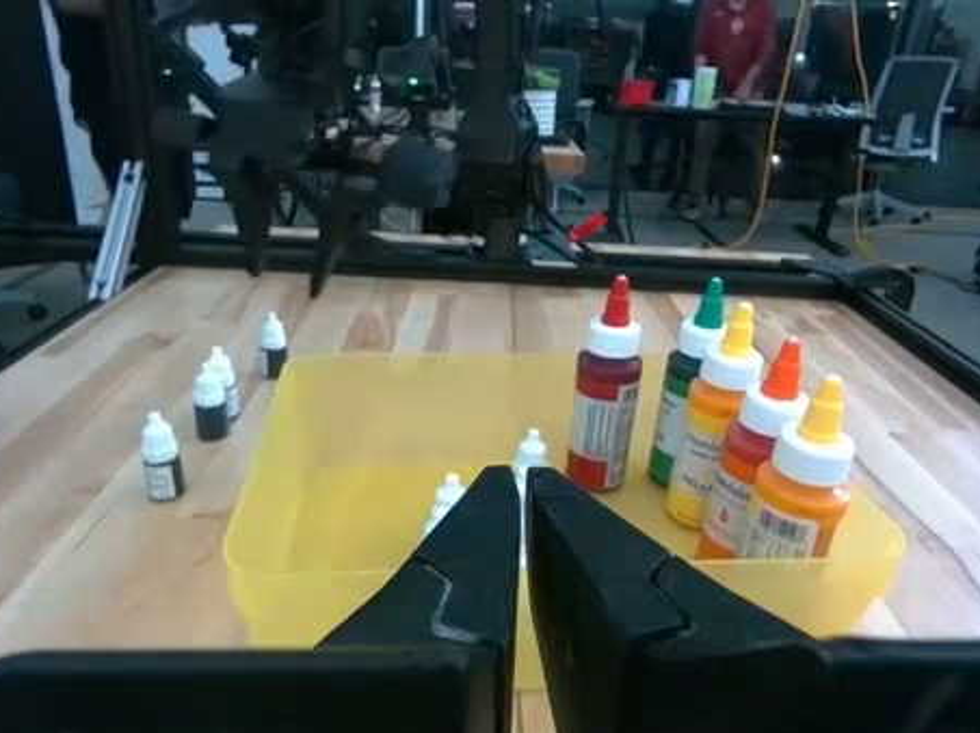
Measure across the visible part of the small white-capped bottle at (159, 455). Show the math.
Actual span ≈ 4.9 cm
Opposite edges: (152, 411), (167, 501)
Span in the image = √((167 − 152)² + (501 − 411)²) = 91 px
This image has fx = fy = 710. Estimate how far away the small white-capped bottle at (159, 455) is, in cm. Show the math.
Distance = focal length × actual span / span in the image = 710 × 4.9 / 91 = 38.2 cm
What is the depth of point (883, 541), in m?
0.266
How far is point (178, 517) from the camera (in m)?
0.365
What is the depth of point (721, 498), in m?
0.322
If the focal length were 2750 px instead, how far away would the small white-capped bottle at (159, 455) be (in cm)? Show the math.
Distance = focal length × actual span / span in the image = 2750 × 4.9 / 91 = 148.1 cm
